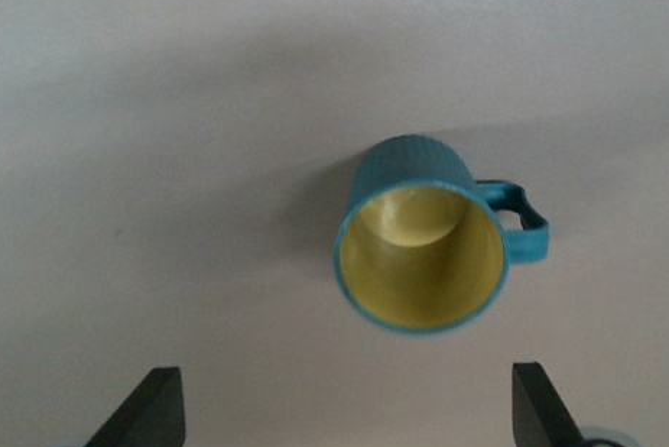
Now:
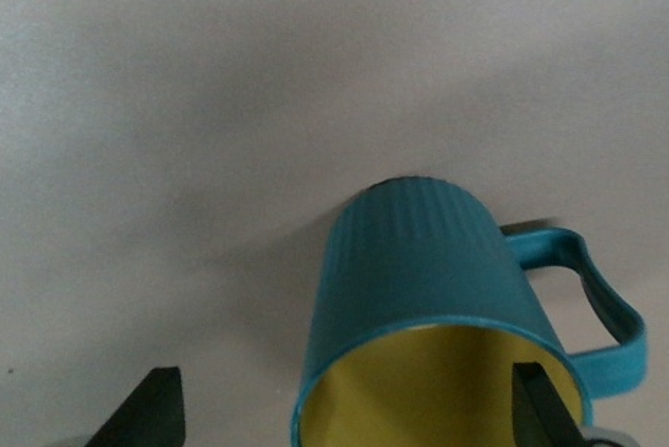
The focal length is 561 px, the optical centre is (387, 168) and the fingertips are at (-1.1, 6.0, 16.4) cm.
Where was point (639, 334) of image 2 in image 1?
[542, 227]
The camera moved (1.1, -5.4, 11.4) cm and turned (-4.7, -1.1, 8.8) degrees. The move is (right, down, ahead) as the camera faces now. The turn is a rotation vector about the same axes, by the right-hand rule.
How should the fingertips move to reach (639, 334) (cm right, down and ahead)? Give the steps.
Same point in image 1: (542, 227)
Lens distortion: small
Corrected for the turn = (542, 227) rotated by (4.7, 1.1, -8.8) degrees = (557, 156)
Parallax in y = 156 - 334 = -178 px
Pixels from centre = 156 - 168 = -12 px
Depth = (focal length · move down - pixels from centre · move ahead) / parallax = (561 · (-5.4) - (-12) · 11.4) / (-178) = (-3029.4 - (-136.8)) / (-178) = -2892.6 / (-178) = 16.3 cm
Right of the camera = (x - centre x) · depth / focal length = (639 - 387) · 16.3 / 561 = 7.3 cm
Down from the camera = (y - centre y) · depth / focal length = (334 - 168) · 16.3 / 561 = 4.8 cm
Offset = (right, down, depth) - fingertips = (7.3, 4.8, 16.3) - (-1.1, 6.0, 16.4) = (8.4, -1.2, -0.1) cm
Between the fingers? no
